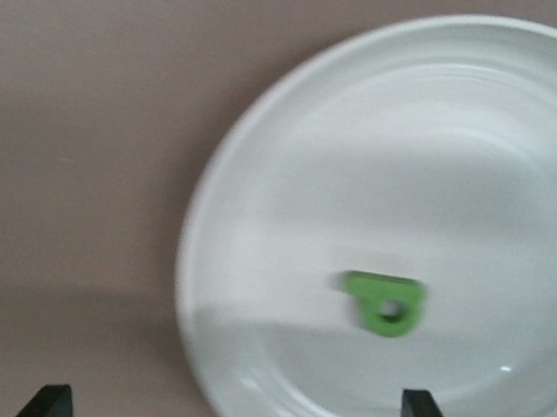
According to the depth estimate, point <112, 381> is 9.5 inches from the camera.
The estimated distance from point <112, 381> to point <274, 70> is 5.8 inches.
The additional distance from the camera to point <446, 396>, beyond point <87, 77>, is 1.4 inches.
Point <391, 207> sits 8.6 inches from the camera.
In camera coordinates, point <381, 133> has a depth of 8.3 inches.
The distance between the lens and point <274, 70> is 8.2 inches.
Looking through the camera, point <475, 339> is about 9.2 inches away.
